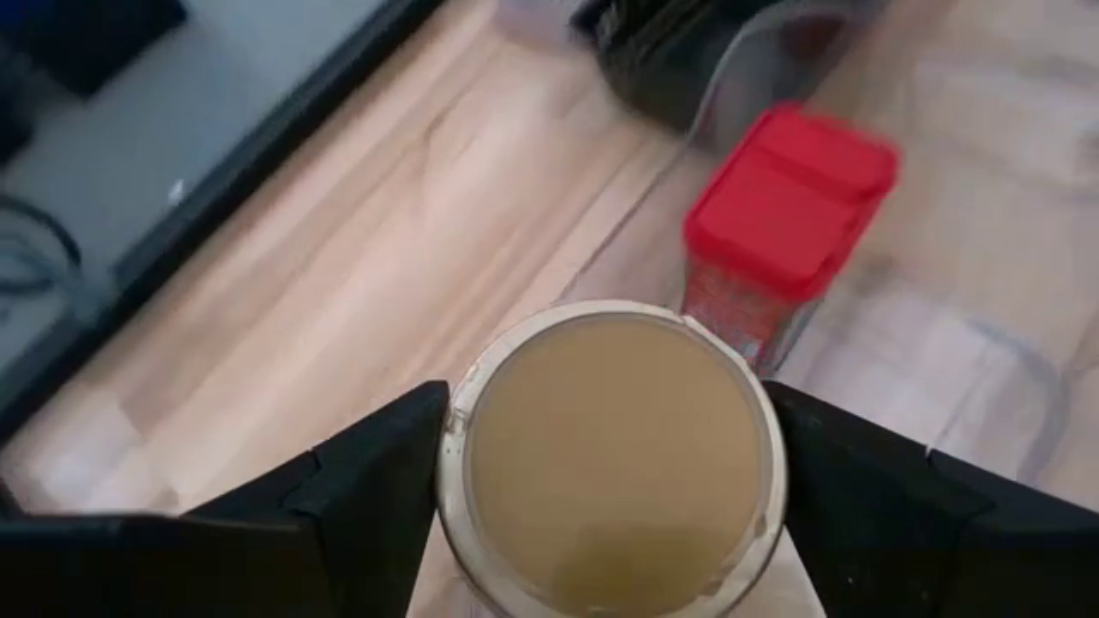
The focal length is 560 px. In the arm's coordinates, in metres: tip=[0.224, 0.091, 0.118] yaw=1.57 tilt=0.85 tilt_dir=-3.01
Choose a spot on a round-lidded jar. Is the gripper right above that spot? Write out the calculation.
Round-lidded jar: at (605, 462)
Where the gripper would land: (605, 411)
Gap right in the picture ~ 0.001 m
Gap up in the picture ~ -0.013 m
Picture right, in the arm's axes = (cos(yaw), sin(yaw)) = (cos(1.57), sin(1.57)) = (0.001, 1.000)
Picture up, in the arm's axes = (-sin(yaw), cos(yaw)) = (-1.000, 0.001)
Move = gap right * picture right + gap up * picture up = 0.001 * (0.001, 1.000) + (-0.013) * (-1.000, 0.001) = (0.013, 0.001) m
Target = tip + move = (0.224, 0.091) + (0.013, 0.001) = (0.237, 0.092) m
Distance to move = sqrt(0.013**2 + 0.001**2) = 0.013 m
Lined up (within 0.02 m)? 0.013 < 0.02, so yes
